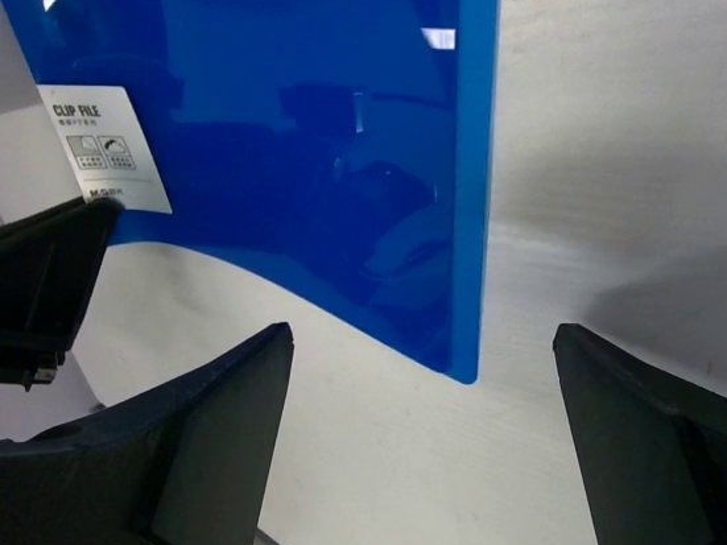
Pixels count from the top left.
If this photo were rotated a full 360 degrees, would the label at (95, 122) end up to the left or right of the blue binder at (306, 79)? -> Left
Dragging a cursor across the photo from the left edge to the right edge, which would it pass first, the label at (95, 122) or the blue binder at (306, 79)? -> The label
